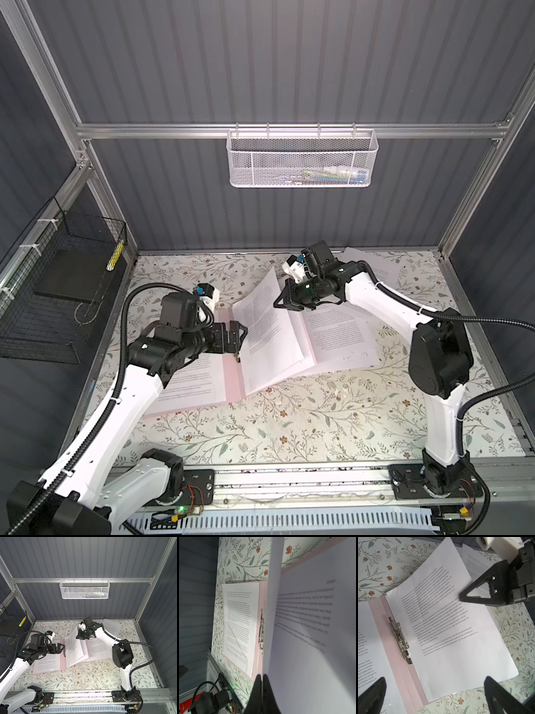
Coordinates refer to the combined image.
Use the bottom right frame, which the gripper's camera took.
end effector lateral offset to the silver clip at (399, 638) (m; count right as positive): -0.09
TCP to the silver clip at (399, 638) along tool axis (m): 0.17
